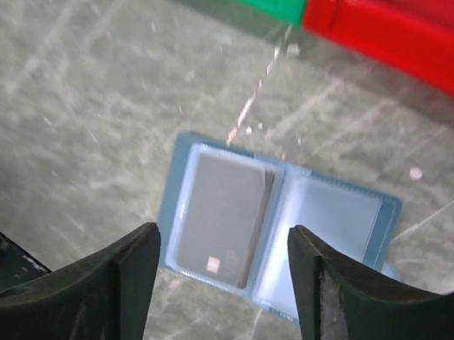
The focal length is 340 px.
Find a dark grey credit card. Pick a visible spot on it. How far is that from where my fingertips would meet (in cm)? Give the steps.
Where the fingertips would meet: pixel (229, 228), depth ≈ 14.9 cm
Dark grey credit card: pixel (231, 190), depth ≈ 24.6 cm
Ahead = object depth − fingertip depth = 24.6 − 14.9 = 9.7 cm
Right of the fingertips ≈ -0.1 cm
Down from the fingertips ≈ -1.7 cm
Distance = √(ahead² + right² + down²) = √(9.7² + (-0.1)² + (-1.7)²) = 9.8 cm
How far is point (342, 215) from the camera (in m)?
0.227
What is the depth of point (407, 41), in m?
0.169
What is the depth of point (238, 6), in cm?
23.0
